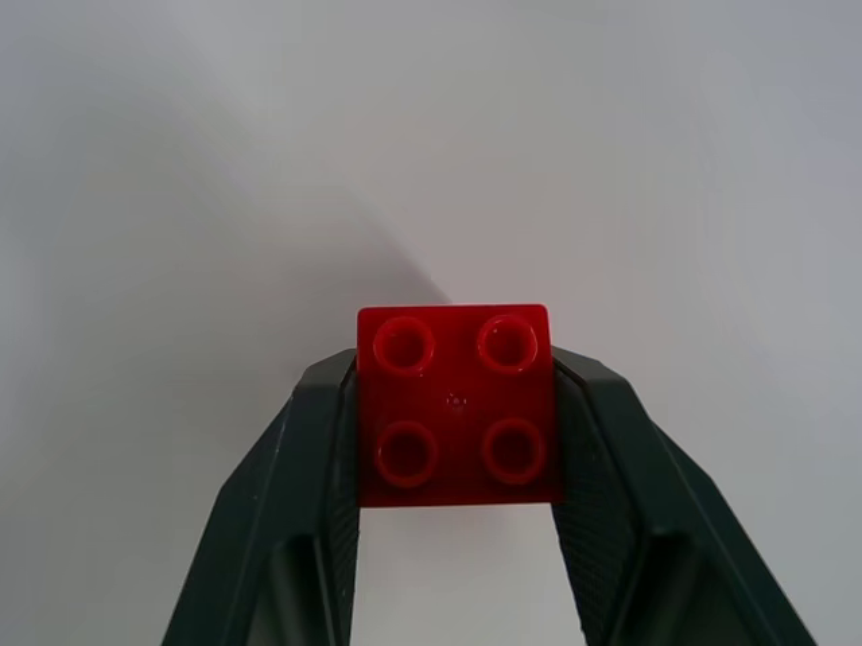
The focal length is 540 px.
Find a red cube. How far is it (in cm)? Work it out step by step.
Position in the image: (455, 377)
Opposite edges: (359, 407), (554, 403)
Size in pixels = √((554 - 359)² + (407 - 403)²) = 195 px
Physical size ≈ 3.0 cm
Depth = focal length × physical size / size in pixels = 540 × 3.0 / 195 = 8.3 cm
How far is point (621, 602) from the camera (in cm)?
6.2
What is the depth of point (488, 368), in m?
0.082
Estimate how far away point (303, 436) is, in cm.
6.6
